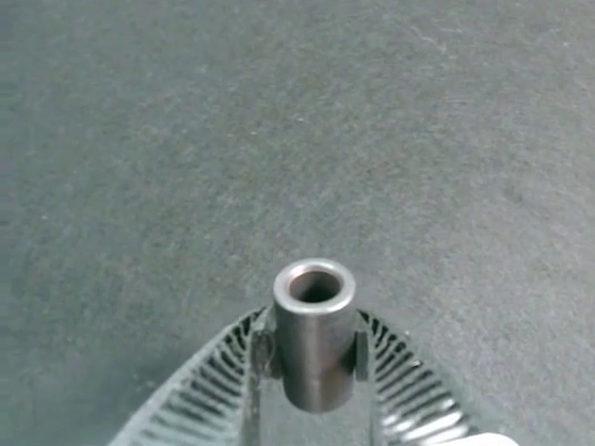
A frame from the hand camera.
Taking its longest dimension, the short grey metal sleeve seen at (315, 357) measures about 4.2 cm.
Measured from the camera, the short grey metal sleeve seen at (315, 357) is 11.5 cm away.
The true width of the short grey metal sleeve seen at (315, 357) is 1.9 cm.
